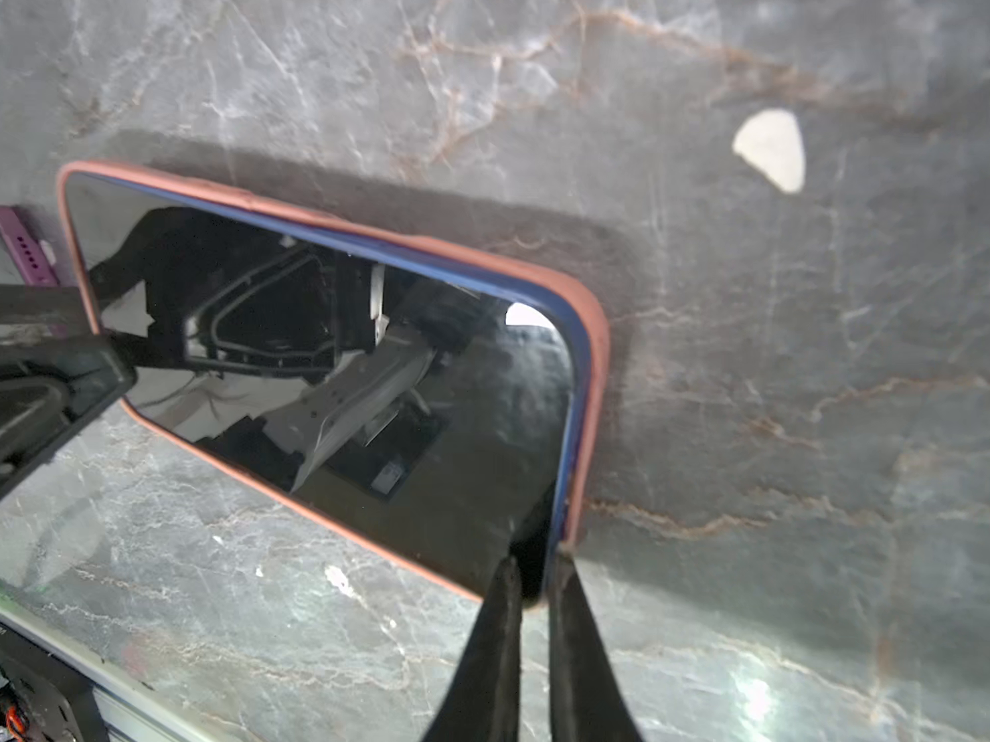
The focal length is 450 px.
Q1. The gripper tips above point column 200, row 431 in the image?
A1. No

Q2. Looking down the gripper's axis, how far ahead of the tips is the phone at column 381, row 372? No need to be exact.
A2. 2 centimetres

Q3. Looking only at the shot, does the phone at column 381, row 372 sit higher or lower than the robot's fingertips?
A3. Higher

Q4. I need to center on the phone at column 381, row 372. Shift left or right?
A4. Left

